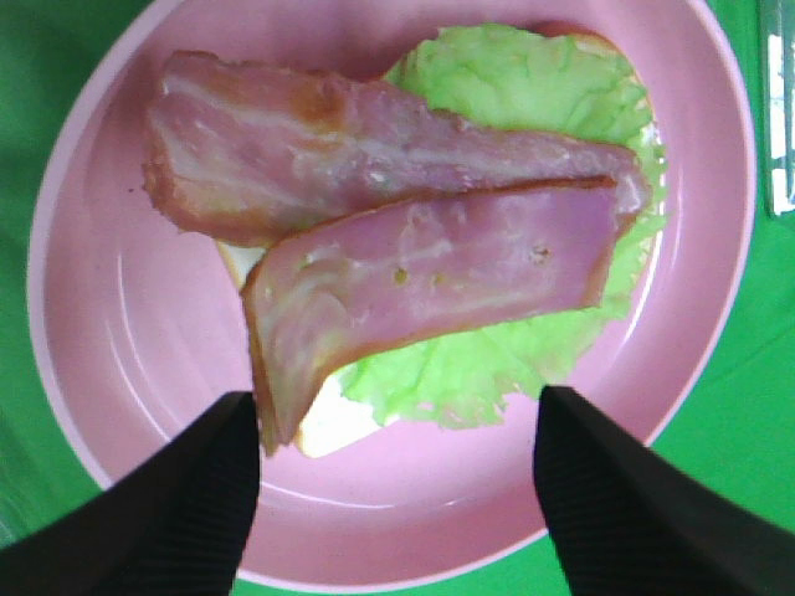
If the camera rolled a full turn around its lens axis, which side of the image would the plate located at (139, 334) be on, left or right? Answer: left
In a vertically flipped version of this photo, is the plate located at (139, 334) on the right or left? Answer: left
